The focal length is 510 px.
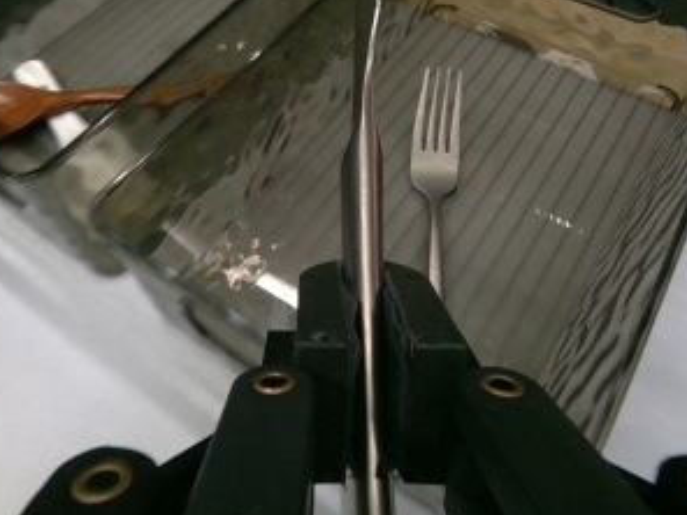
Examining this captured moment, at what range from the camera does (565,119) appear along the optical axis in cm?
27.7

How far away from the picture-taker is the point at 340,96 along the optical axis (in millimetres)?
266

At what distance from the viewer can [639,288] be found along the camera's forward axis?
0.539 ft

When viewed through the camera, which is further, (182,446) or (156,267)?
(182,446)

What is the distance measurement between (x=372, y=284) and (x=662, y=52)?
0.855 feet

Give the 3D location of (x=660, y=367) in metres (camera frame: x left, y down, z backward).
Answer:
(-0.128, 0.045, -0.213)

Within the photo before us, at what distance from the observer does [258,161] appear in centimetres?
22.5

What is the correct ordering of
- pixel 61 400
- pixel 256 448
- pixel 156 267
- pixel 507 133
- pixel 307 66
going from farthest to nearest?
pixel 507 133
pixel 307 66
pixel 61 400
pixel 156 267
pixel 256 448

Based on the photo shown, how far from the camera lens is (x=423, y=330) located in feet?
0.26

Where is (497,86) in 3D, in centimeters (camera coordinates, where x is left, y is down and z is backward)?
(-8.5, -9.4, -28.7)

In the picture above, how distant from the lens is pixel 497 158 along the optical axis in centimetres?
26.2

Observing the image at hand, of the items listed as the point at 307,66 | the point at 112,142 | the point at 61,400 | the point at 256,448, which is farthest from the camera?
the point at 307,66

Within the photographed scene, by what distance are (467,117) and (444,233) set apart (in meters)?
0.07

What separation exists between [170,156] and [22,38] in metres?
0.19

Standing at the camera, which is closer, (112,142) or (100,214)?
(100,214)

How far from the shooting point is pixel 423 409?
76 mm

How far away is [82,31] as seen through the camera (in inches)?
11.77

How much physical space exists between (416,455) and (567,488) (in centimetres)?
2.8

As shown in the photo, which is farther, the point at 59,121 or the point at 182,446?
the point at 59,121

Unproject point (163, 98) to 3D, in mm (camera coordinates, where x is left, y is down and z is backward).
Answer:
(68, -60, -187)

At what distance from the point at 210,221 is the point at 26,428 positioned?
0.365 feet

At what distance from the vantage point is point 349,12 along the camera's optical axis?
230mm

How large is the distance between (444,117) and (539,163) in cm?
5.3
